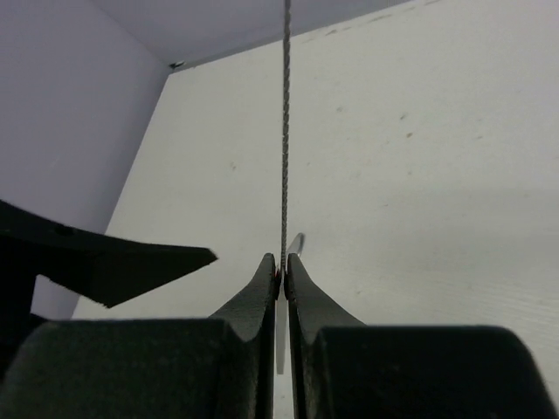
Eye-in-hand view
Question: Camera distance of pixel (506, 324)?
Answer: Relative to the camera, pixel (506, 324) sits at a depth of 27.2 cm.

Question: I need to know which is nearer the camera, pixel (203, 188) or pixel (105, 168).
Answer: From the camera's viewpoint, the closer of pixel (203, 188) and pixel (105, 168) is pixel (203, 188).

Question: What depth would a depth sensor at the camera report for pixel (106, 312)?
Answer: From where the picture was taken, pixel (106, 312) is about 57.7 cm away.

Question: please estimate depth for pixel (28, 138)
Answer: The depth at pixel (28, 138) is 60.1 cm.

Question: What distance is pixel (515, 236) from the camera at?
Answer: The estimated depth of pixel (515, 236) from the camera is 29.0 cm.

